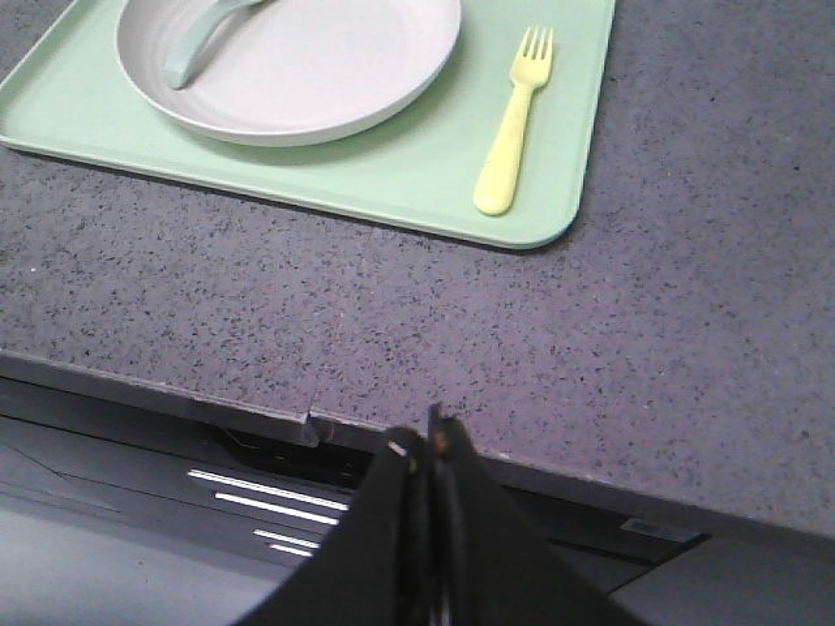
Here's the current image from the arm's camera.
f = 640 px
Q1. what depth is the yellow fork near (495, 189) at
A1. 371 mm

